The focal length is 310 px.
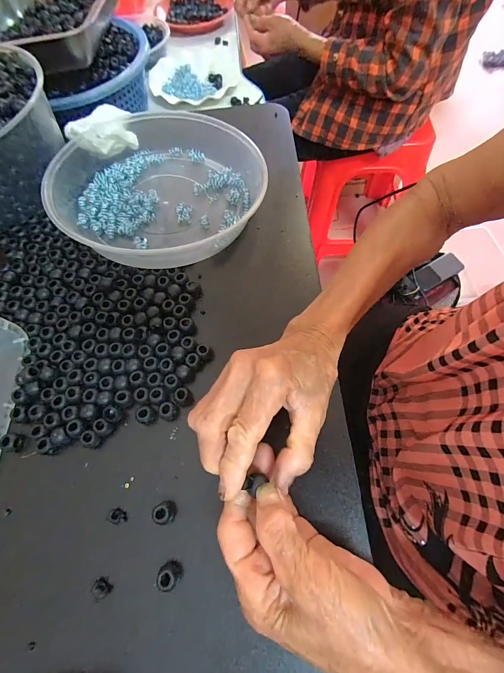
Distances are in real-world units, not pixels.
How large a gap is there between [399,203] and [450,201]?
44 mm

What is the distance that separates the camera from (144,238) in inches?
13.18

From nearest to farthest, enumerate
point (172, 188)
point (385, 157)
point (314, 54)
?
point (172, 188)
point (314, 54)
point (385, 157)

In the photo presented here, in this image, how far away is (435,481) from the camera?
0.890ft

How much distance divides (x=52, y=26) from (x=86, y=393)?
641 mm

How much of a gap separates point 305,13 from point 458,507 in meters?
1.102

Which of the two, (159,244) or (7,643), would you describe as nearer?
(7,643)

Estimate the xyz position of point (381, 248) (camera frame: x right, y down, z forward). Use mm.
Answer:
(122, -83, 291)

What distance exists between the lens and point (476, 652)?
0.179 meters

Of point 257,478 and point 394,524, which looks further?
point 394,524

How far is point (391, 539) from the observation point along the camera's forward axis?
32.3cm

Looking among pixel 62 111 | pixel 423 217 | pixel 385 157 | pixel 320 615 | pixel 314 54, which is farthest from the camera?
pixel 385 157

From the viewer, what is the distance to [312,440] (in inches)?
8.24

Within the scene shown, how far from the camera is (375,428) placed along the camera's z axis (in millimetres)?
356

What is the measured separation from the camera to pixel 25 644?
0.211 m

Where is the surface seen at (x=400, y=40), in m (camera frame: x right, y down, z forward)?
(0.270, -0.538, 0.563)

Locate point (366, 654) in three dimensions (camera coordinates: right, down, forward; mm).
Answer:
(54, 150, 146)

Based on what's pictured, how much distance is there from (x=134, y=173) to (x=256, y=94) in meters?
0.424

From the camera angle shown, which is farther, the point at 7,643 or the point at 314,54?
the point at 314,54

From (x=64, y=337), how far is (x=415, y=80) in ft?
2.548

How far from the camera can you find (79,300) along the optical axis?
0.314 metres

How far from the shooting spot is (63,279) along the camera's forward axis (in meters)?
0.327

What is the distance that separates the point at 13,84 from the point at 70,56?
173 millimetres
